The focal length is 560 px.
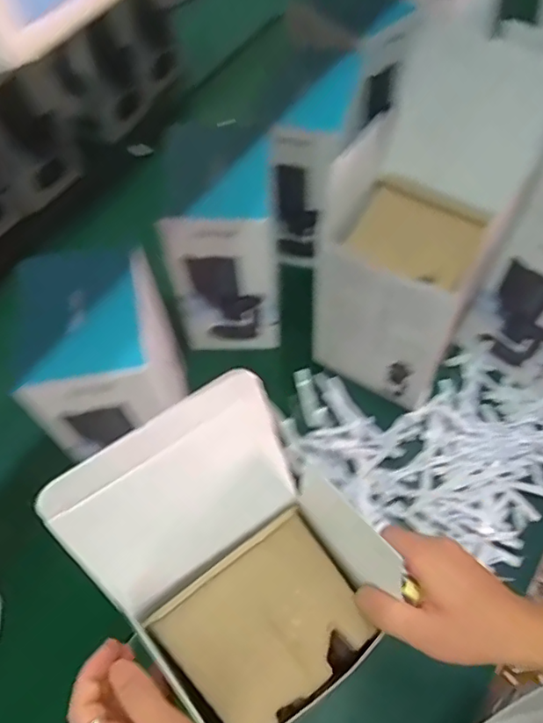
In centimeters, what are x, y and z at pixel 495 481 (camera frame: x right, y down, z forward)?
(27.6, 14.7, 66.2)

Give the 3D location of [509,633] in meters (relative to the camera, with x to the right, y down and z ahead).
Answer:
(0.156, 0.179, 0.343)

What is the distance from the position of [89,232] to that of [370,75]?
65.6 centimetres

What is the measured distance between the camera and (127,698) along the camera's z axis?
13.42 inches

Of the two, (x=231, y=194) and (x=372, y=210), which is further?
(x=231, y=194)

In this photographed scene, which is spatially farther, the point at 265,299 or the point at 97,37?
the point at 97,37

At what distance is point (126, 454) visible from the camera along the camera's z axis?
336 mm

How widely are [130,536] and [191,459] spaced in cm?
6.3

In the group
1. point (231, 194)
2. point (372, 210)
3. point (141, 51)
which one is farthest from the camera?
point (141, 51)

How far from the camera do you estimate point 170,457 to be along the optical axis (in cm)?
35.4

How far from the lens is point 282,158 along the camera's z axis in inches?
27.07

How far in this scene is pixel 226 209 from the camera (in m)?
0.856

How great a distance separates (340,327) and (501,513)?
0.955ft

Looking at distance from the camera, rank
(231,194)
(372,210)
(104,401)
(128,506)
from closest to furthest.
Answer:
(128,506)
(104,401)
(372,210)
(231,194)

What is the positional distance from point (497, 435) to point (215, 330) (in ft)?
1.289

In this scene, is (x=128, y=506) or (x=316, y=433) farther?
(x=316, y=433)

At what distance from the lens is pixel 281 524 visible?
0.410m

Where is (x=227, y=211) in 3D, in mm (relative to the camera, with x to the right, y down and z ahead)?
(-63, -217, 855)

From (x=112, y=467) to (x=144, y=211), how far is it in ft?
3.058

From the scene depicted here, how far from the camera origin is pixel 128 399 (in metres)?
0.541

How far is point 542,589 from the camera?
1.278m

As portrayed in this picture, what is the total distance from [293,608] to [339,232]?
0.442 m

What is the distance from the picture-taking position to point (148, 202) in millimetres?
1167
